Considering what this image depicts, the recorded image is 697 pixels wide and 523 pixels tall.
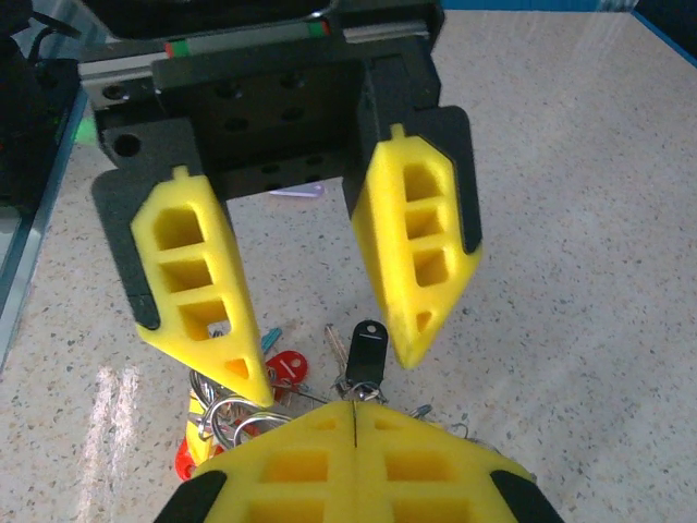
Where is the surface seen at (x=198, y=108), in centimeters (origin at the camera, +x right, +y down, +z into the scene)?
(-3.9, -4.1, 10.9)

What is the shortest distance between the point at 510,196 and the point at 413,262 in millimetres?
280

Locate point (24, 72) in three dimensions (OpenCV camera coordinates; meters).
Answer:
(-0.245, -0.146, 0.318)

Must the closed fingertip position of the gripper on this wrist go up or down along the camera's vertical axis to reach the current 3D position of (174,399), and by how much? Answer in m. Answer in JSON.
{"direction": "down", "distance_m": 0.040}

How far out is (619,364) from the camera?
0.897ft

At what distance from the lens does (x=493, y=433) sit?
0.240 metres

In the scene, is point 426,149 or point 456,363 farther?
point 456,363

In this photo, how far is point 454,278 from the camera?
0.117 metres

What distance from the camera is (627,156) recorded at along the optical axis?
40.9 centimetres

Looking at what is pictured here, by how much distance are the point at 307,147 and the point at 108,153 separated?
0.203 ft

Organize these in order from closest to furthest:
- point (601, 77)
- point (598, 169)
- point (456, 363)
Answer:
point (456, 363) < point (598, 169) < point (601, 77)

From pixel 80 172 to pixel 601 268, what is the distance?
41.1cm

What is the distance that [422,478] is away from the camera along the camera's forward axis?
73mm

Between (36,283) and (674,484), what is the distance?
15.63 inches

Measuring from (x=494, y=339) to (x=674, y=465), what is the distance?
0.383ft

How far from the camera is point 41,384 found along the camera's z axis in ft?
0.770

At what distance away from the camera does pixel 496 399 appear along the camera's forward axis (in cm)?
25.2

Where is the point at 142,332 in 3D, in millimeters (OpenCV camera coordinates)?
(-50, 16, 102)

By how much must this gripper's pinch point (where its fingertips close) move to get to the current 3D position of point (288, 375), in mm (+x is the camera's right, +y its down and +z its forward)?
(-37, 29, 153)

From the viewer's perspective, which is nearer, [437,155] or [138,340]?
[437,155]

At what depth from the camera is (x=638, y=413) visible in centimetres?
25.4

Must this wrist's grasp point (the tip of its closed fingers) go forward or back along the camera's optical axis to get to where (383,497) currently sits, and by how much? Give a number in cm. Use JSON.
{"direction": "back", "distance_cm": 3.6}

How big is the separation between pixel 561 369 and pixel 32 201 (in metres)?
0.384

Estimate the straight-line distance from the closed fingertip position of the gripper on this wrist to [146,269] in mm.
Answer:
60

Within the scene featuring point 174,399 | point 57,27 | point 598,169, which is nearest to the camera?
point 174,399

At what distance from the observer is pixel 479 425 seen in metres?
0.243

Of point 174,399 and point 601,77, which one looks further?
point 601,77
